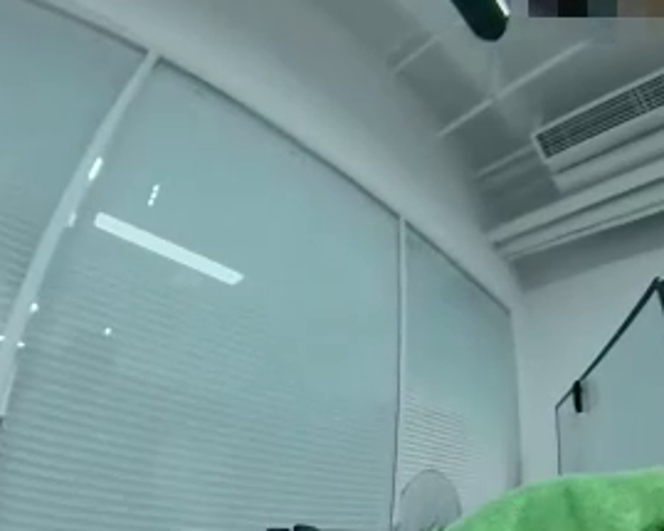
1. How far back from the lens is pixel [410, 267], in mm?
Approximately 1491 millimetres.
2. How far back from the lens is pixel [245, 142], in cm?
Approximately 112.2 centimetres.
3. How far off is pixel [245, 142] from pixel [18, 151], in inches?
Approximately 24.9 inches.
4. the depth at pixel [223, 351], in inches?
Approximately 32.2 inches.
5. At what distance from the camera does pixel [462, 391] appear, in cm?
Approximately 147.4 centimetres.
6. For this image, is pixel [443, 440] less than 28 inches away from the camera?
Nope.
